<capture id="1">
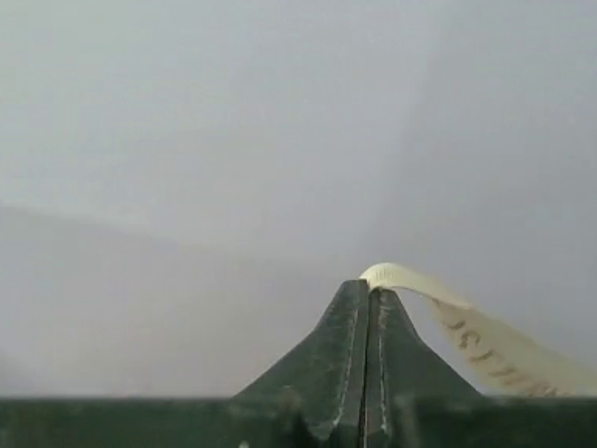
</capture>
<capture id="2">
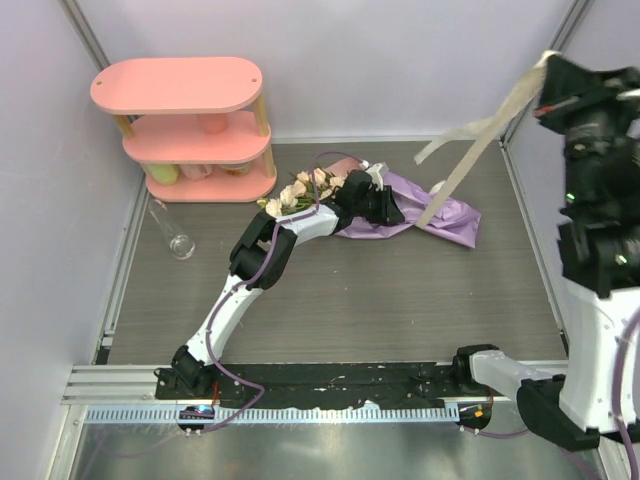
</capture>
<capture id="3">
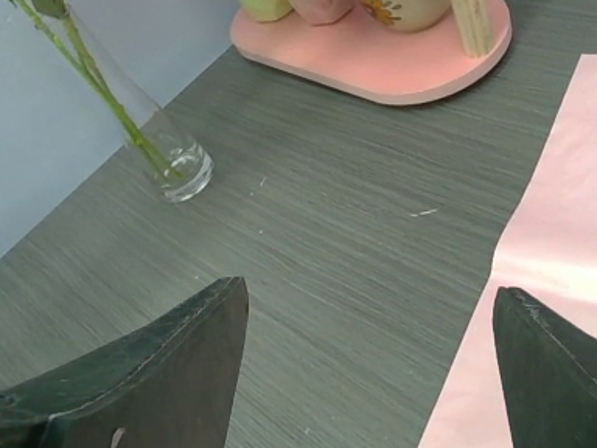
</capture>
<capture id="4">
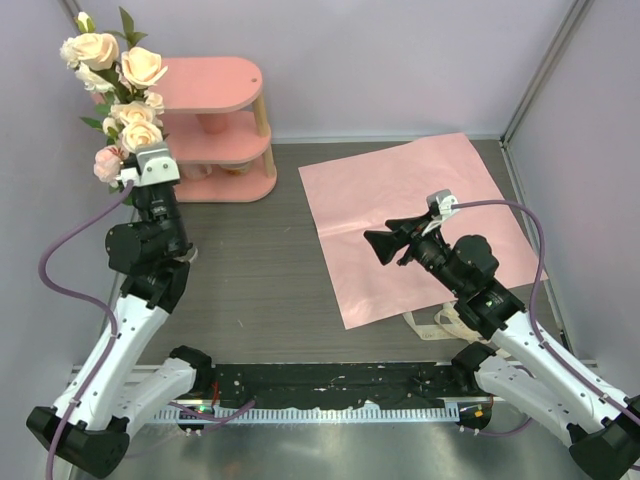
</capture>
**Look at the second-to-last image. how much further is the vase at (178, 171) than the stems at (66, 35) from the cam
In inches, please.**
3.5 inches

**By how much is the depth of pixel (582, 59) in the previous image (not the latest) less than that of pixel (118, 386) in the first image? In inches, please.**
15.4 inches

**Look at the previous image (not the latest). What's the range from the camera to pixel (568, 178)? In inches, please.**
18.3 inches

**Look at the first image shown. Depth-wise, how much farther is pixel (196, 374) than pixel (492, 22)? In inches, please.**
12.4 inches

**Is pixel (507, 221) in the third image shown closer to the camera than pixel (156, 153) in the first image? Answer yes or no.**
yes

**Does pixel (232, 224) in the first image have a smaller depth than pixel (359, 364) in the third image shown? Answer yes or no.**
no

